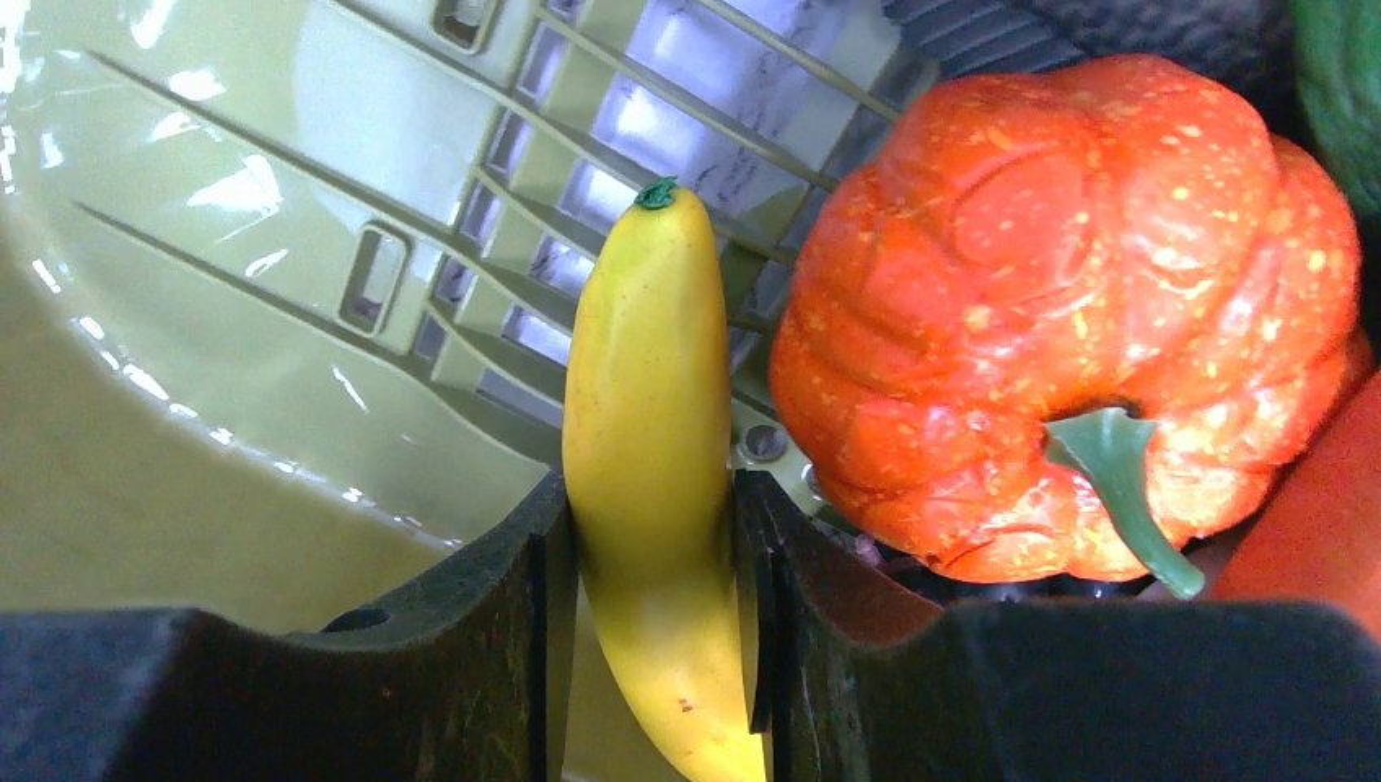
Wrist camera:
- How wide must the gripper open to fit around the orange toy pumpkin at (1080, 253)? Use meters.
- 0.068 meters.
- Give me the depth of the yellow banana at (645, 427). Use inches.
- 4.4 inches.
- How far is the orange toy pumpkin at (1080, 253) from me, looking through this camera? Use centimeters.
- 7.9 centimeters.
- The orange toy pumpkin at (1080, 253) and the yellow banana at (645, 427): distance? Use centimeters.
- 6.5 centimeters.
